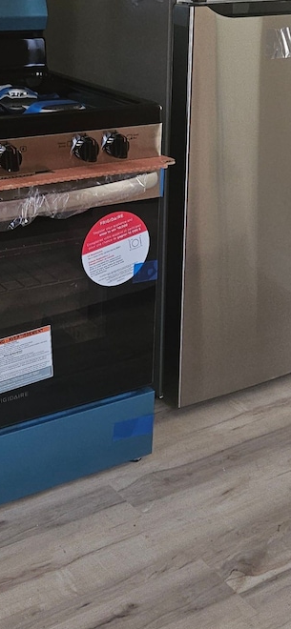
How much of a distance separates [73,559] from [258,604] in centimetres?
36

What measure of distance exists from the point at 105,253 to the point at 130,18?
59cm

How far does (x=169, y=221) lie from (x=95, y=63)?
448 millimetres

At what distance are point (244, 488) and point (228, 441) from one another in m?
0.19

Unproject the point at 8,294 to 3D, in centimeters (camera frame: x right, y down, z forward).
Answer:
(-27, -4, 173)

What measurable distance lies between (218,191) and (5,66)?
57cm

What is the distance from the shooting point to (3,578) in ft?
5.72

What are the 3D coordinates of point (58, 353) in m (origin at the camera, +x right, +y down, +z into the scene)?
(-0.18, 0.08, 1.84)

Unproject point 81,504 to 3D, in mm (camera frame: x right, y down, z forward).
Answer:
(-137, 403, 1951)

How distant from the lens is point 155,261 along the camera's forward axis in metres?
1.90

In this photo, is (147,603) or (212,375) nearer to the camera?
(147,603)

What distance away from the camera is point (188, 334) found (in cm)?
217

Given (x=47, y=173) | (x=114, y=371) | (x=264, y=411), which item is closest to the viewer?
(x=47, y=173)

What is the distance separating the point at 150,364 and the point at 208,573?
0.46 metres

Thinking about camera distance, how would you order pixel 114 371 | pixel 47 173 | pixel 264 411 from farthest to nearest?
pixel 264 411 → pixel 114 371 → pixel 47 173

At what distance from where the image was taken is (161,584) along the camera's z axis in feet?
5.72

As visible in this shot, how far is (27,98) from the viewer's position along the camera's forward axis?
5.99 ft

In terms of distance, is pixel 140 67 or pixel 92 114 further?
pixel 140 67

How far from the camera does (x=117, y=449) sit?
2030mm

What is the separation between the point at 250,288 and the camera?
2.21 meters

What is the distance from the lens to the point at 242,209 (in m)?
2.10

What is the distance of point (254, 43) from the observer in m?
1.92
